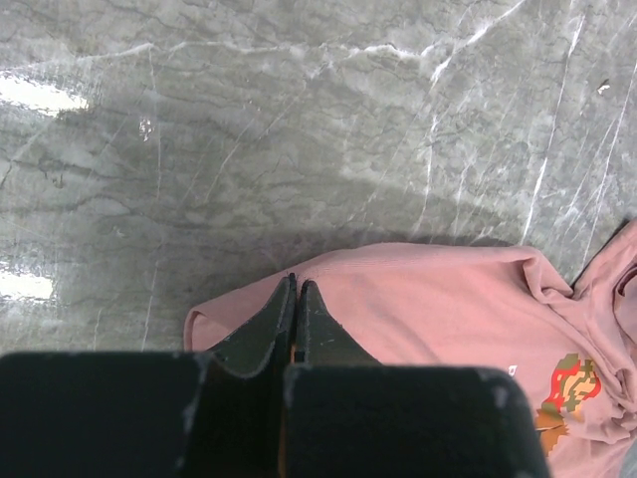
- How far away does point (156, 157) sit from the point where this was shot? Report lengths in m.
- 0.186 m
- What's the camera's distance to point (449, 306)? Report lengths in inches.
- 12.0 in
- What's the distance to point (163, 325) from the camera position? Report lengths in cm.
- 20.7 cm
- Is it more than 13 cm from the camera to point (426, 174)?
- Yes
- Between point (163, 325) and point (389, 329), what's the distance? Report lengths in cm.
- 15.5 cm
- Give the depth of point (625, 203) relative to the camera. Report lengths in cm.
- 40.1 cm
